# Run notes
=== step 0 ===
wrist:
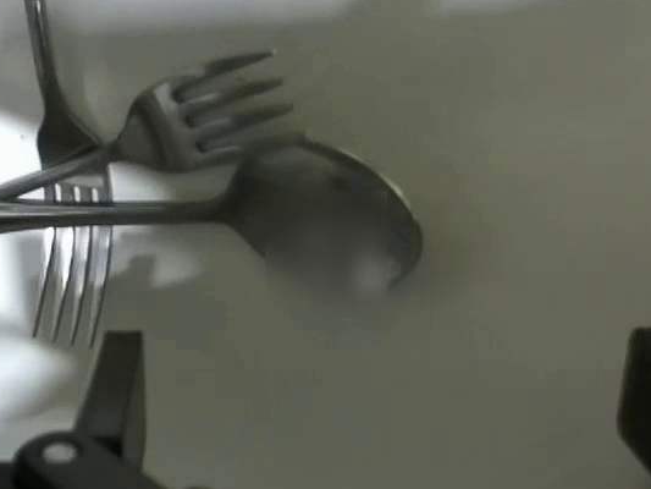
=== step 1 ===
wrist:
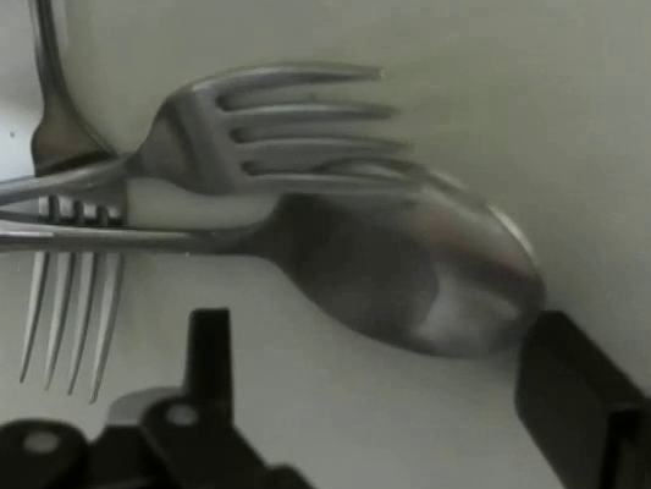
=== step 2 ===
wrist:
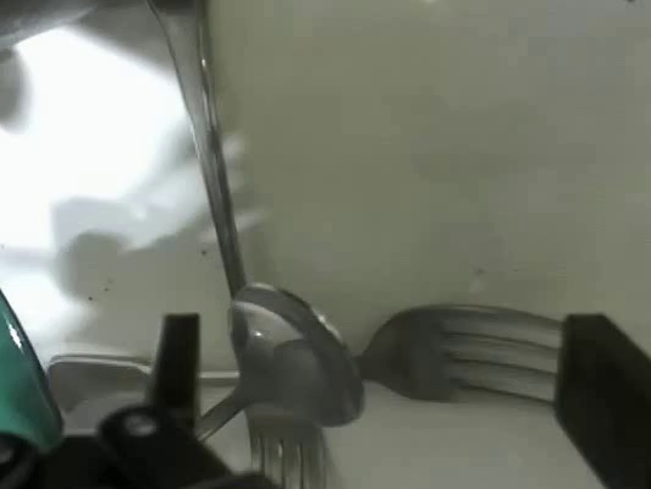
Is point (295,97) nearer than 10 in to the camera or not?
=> Yes
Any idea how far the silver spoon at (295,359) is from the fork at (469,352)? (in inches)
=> Just about 1.8 in.
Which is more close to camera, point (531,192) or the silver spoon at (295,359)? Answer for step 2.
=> The closer one is point (531,192).
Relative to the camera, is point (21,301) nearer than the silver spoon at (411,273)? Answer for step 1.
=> No
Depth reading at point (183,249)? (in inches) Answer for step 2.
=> It's about 9.6 in away.
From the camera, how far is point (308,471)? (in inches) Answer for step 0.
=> 10.5 in from the camera.
